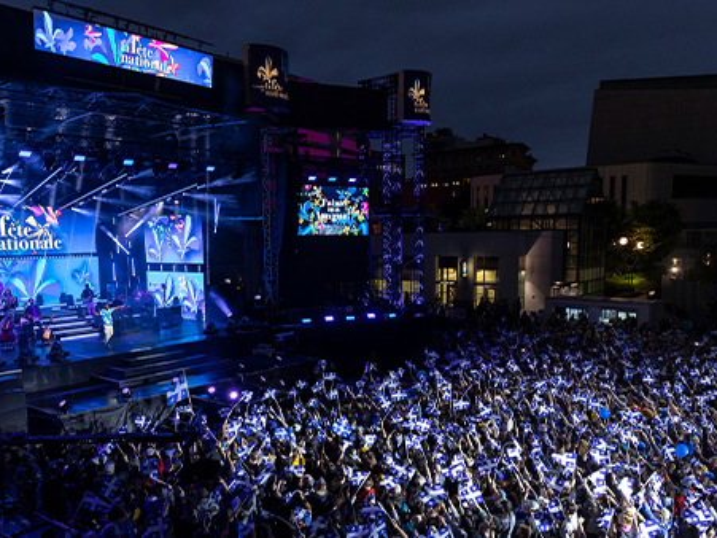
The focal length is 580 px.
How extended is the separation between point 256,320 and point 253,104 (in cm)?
720

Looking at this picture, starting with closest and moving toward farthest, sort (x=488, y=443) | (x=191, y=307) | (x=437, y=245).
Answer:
(x=488, y=443)
(x=191, y=307)
(x=437, y=245)

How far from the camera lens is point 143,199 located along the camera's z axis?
22766 mm

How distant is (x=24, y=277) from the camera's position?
68.4 ft

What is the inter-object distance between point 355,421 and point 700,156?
167 feet

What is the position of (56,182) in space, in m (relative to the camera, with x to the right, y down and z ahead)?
(-10.97, -3.15, 20.38)

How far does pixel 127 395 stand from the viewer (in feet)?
42.6

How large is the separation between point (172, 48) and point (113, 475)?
13.9m

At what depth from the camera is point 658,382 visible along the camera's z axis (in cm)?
1292

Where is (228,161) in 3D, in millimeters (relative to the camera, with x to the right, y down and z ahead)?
(-4493, -3692, 19762)

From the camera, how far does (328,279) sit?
2421cm

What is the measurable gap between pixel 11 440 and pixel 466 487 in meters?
5.08

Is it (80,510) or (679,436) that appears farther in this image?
(679,436)

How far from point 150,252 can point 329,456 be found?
17.7 m

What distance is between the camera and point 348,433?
841 centimetres

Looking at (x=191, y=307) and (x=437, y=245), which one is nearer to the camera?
(x=191, y=307)

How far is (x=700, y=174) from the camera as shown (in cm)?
4713

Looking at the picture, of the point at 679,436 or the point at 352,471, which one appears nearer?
the point at 352,471

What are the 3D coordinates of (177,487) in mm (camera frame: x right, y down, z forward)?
(-2119, 2554, 6666)

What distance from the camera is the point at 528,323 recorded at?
21.8 m

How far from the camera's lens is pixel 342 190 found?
23.9 m

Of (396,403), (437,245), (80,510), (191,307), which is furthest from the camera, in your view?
(437,245)

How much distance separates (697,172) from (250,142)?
39.6 m
